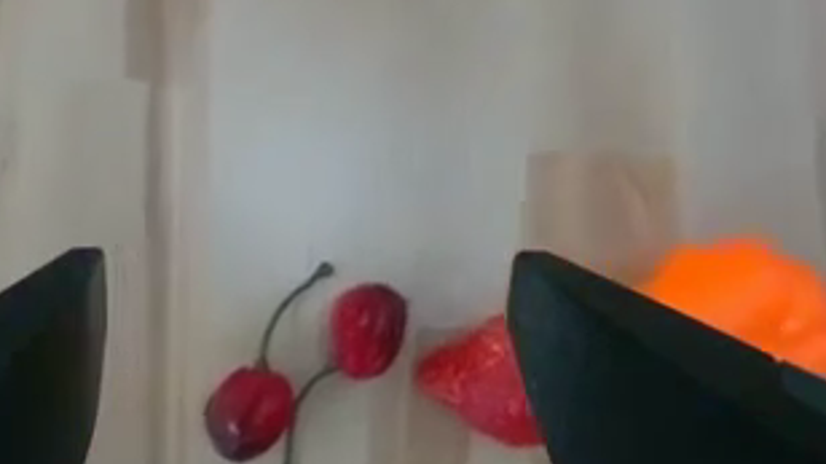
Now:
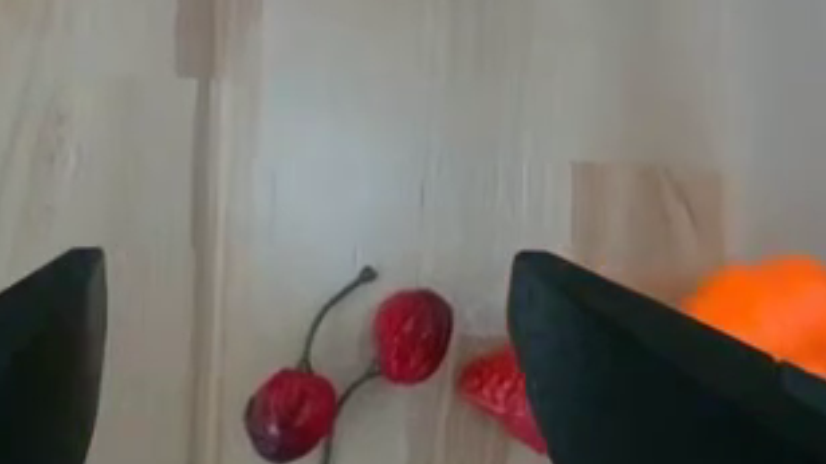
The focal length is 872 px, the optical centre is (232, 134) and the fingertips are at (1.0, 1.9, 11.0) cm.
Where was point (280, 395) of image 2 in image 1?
[237, 393]
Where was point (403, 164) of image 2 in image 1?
[355, 160]
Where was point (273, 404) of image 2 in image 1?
[231, 403]
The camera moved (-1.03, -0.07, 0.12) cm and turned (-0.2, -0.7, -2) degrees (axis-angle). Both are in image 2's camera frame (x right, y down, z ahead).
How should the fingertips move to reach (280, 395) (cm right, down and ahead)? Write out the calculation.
In image 1: (237, 393)
Lens distortion: small
With the camera's turn undone = (237, 393) rotated by (0.2, 0.7, 2) degrees = (239, 390)
Shift in x = 239 - 280 = -41 px
Pixels from centre = 239 - 232 = 7 px
Depth = (focal length · move right - pixels from centre · move ahead) / shift = (872 · (-1.03) - 7 · 0.12) / (-41) = (-898.16 - 0.84) / (-41) = -899 / (-41) = 21.9 cm
Right of the camera = (x - centre x) · depth / focal length = (280 - 232) · 21.9 / 872 = 1.2 cm
Down from the camera = (y - centre y) · depth / focal length = (395 - 134) · 21.9 / 872 = 6.6 cm
From the fingertips = (right, down, depth) - fingertips = (1.2, 6.6, 21.9) - (1.0, 1.9, 11.0) = (0.2, 4.7, 10.9) cm
Between the fingers? no
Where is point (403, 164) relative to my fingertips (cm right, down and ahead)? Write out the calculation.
In image 1: (355, 160)
Lens distortion: small
With the camera's turn undone = (355, 160) rotated by (0.2, 0.7, 2) degrees = (365, 161)
Shift in x = 365 - 403 = -38 px
Pixels from centre = 365 - 232 = 133 px
Depth = (focal length · move right - pixels from centre · move ahead) / shift = (872 · (-1.03) - 133 · 0.12) / (-38) = (-898.16 - 15.96) / (-38) = -914.12 / (-38) = 24.1 cm
Right of the camera = (x - centre x) · depth / focal length = (403 - 232) · 24.1 / 872 = 4.7 cm
Down from the camera = (y - centre y) · depth / focal length = (164 - 134) · 24.1 / 872 = 0.8 cm
From the fingertips = (right, down, depth) - fingertips = (4.7, 0.8, 24.1) - (1.0, 1.9, 11.0) = (3.7, -1.1, 13.1) cm
Between the fingers? no
